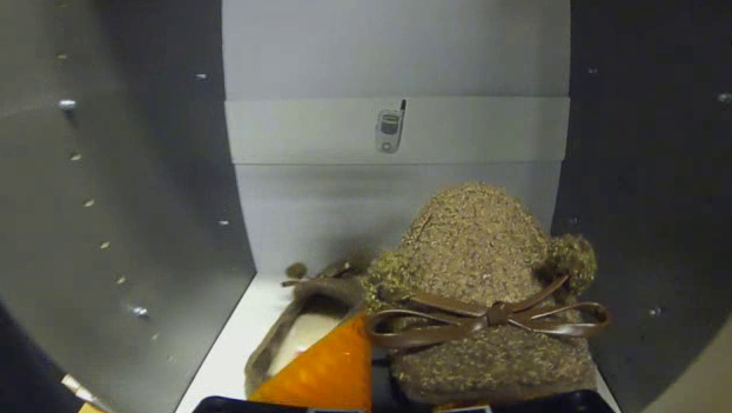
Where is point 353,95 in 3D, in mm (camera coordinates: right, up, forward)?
(-13, 115, 339)

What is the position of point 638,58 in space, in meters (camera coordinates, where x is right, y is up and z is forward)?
(0.182, 0.107, 0.192)

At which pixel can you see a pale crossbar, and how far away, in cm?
(299,132), 36.0 cm

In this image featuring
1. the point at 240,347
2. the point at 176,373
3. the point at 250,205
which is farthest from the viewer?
the point at 250,205

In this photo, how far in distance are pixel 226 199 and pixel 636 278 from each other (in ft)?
1.199

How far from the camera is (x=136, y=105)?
0.222 metres

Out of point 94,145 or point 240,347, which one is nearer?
point 94,145

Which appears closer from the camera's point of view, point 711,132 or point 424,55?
point 711,132

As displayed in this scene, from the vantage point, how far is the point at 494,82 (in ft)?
1.049

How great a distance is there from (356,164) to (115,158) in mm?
224

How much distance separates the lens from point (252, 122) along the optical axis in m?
0.359

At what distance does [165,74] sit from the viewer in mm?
248

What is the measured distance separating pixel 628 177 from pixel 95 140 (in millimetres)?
353

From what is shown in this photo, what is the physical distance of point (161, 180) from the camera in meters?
0.262

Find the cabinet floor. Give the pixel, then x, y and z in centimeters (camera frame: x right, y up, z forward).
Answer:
(222, 371), at (-12.4, -16.6, 28.7)

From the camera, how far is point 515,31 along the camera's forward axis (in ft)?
0.964

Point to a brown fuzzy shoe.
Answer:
[481, 259]

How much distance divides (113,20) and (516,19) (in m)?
0.327

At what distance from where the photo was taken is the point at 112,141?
202 mm

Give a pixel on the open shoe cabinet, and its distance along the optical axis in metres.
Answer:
[393,35], 0.308 metres

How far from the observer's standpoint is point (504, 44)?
30.1cm
